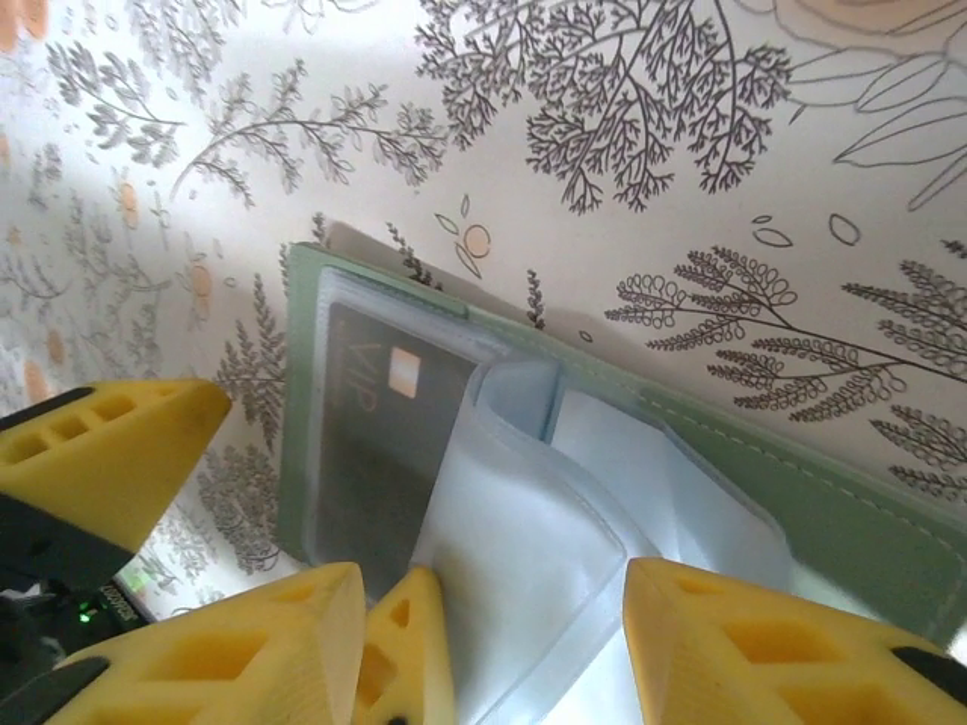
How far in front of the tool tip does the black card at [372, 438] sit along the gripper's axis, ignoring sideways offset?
6.1cm
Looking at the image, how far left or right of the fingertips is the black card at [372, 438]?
left by 3.1cm
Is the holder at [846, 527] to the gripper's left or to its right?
right
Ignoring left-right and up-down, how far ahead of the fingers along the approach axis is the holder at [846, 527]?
0.7cm
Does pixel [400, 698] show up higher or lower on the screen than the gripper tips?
lower
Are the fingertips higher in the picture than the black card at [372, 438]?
no
